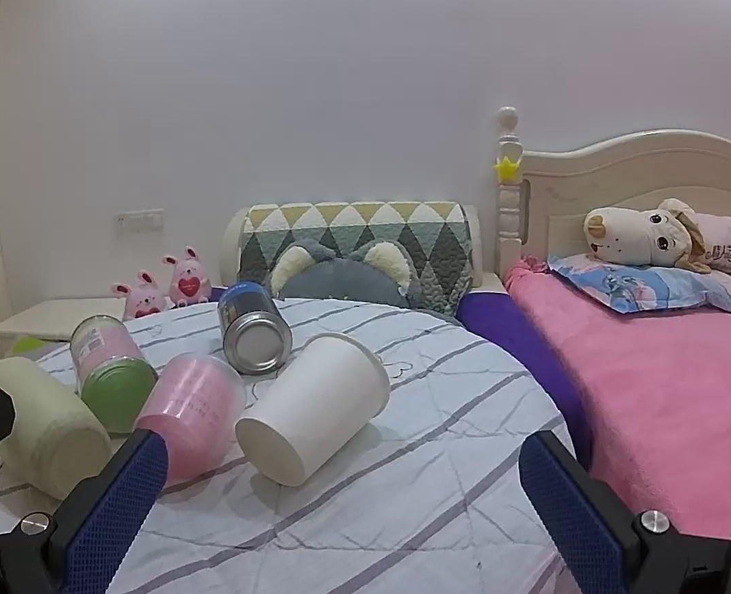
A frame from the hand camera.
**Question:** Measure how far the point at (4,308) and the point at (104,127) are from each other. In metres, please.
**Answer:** 1.108 metres

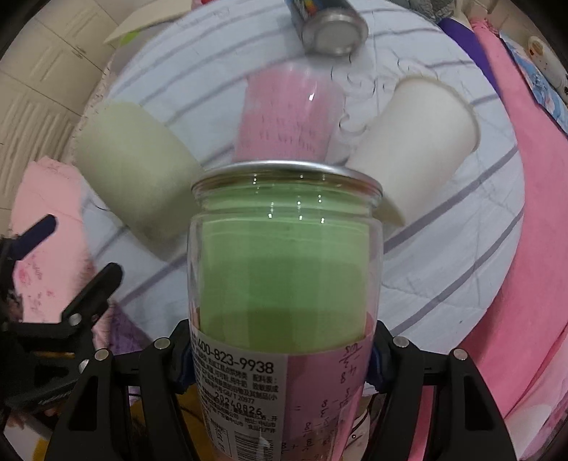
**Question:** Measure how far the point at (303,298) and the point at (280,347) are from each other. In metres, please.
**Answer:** 0.016 metres

